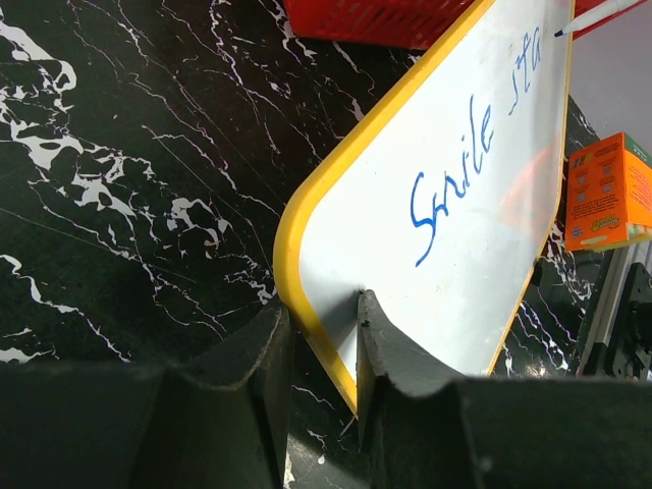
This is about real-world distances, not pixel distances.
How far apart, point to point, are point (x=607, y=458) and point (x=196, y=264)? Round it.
~0.26 m
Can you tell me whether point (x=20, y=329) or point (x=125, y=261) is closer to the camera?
point (x=20, y=329)
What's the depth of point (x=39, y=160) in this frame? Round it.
~0.23 m
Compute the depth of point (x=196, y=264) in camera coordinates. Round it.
~0.26 m
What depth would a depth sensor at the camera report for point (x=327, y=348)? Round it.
~0.14 m
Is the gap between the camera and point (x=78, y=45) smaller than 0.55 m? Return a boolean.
true
